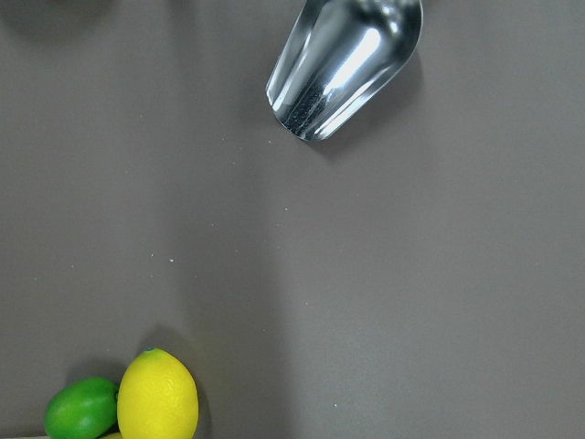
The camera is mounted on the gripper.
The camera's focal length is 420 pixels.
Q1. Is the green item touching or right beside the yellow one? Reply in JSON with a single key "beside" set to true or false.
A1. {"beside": true}

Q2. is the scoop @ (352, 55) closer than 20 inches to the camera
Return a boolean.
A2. true

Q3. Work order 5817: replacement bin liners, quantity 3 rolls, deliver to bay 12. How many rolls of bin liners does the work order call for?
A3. The work order calls for 3 rolls of bin liners.

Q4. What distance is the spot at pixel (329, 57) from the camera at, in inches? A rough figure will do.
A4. 14 inches

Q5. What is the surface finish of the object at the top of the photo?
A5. Smooth, shiny and reflective

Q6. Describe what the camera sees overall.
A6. The camera looks down on a mostly bare, grey-brown surface with a few small specks on it. A shiny metal scoop lies near the top edge, and a yellow lemon-like fruit and a green lime-like fruit sit together in the bottom left corner. Soft shadows fall across the surface.

